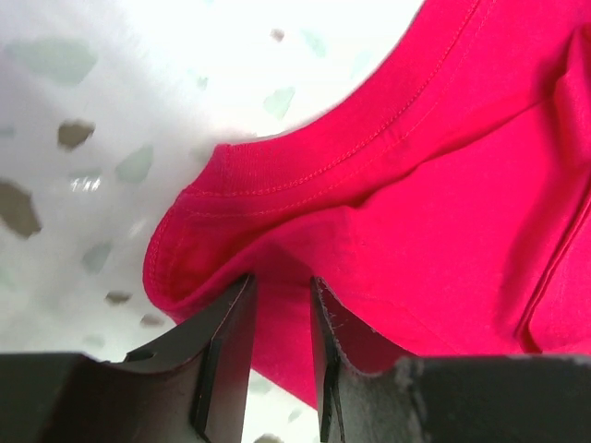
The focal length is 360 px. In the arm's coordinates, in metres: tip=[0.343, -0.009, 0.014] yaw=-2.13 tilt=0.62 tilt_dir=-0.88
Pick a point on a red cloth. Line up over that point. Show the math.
Red cloth: at (436, 196)
Spot straight below the gripper: (280, 280)
Gap right in the picture ≈ 0.071 m
Gap up in the picture ≈ 0.033 m
Picture right, in the arm's axes = (cos(yaw), sin(yaw)) = (cos(-2.13), sin(-2.13)) = (-0.531, -0.848)
Picture up, in the arm's axes = (-sin(yaw), cos(yaw)) = (0.848, -0.531)
Move = gap right * picture right + gap up * picture up = 0.071 * (-0.531, -0.848) + 0.033 * (0.848, -0.531) = (-0.010, -0.078) m
Target = tip + move = (0.343, -0.009) + (-0.010, -0.078) = (0.333, -0.087) m
Length of the move = sqrt((-0.010)^2 + (-0.078)^2) = 0.079 m
Lined up to begin with (within 0.02 m)? 0.079 >= 0.02, so no
